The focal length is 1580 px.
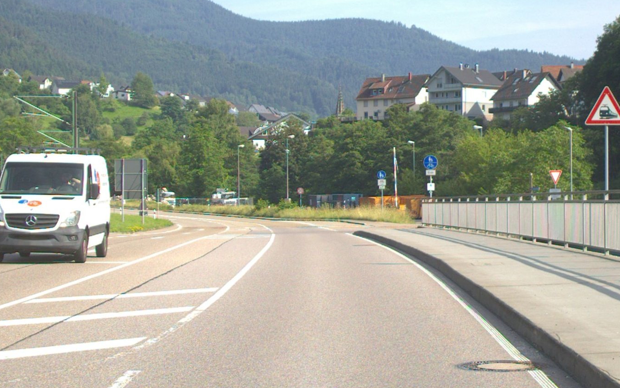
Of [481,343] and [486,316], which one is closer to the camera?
[481,343]

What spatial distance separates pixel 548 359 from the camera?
14077 mm

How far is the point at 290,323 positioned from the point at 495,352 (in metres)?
3.54

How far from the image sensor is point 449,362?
45.1 feet

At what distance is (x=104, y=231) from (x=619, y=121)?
36.2ft

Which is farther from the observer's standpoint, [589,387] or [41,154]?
[41,154]

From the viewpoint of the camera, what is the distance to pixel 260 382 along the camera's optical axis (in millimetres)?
12406

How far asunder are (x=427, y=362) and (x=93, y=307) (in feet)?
23.3

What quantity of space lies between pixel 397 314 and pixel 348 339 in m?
3.13

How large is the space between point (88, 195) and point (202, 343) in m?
18.7

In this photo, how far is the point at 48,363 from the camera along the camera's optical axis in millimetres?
13649

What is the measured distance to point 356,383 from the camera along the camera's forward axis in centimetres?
1229

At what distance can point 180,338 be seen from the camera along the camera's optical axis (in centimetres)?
1581

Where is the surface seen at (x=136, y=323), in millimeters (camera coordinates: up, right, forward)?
(-1429, -1934, 17570)

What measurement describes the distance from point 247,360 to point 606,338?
3197mm

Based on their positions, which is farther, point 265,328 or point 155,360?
point 265,328

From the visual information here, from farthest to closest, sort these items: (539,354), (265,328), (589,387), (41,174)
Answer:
(41,174) → (265,328) → (539,354) → (589,387)

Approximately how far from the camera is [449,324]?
689 inches

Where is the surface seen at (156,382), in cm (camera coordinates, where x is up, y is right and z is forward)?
(-145, -119, 1225)

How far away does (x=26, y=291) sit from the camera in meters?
22.7

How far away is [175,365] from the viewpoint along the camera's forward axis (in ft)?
43.9

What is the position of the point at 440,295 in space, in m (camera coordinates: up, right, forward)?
(-1.42, 1.84, 22.19)

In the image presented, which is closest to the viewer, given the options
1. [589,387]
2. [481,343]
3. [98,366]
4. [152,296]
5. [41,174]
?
[589,387]
